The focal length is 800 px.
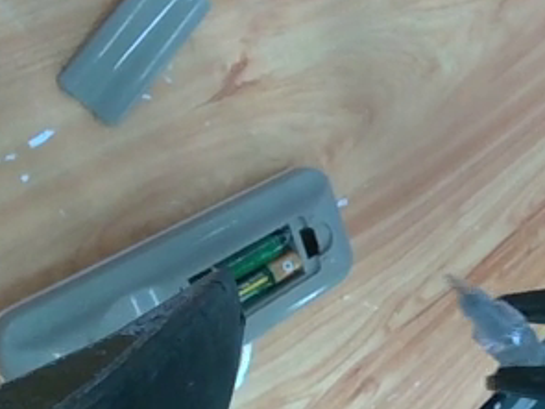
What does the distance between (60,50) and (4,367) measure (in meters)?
0.098

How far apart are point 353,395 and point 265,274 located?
0.087 m

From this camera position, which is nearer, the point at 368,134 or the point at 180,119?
the point at 180,119

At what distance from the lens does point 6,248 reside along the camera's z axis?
265 mm

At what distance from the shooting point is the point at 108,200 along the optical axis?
0.282 m

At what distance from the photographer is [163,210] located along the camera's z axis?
0.294m

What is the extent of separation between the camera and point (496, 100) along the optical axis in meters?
0.399

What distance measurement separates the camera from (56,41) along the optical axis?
27.1 cm

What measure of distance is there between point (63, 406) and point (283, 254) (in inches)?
8.36

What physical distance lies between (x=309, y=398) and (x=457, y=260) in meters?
0.105

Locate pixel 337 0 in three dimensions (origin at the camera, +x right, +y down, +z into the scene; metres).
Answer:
(0.028, -0.085, 0.336)

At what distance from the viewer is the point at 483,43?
393mm

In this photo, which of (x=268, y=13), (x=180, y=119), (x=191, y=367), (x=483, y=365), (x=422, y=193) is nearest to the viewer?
(x=191, y=367)

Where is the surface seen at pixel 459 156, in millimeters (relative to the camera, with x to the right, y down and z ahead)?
(92, -24, 385)

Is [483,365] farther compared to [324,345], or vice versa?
[483,365]

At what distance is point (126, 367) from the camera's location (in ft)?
0.335

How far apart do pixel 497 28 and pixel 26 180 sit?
24.6 cm

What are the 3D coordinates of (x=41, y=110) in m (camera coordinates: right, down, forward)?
(-0.070, -0.030, 0.269)

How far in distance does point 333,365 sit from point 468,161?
0.124m

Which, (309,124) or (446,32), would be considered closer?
(309,124)

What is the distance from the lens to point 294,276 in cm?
30.3

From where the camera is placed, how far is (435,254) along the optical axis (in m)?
0.376

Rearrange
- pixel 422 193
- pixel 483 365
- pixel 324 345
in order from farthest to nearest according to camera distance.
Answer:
pixel 483 365 → pixel 422 193 → pixel 324 345
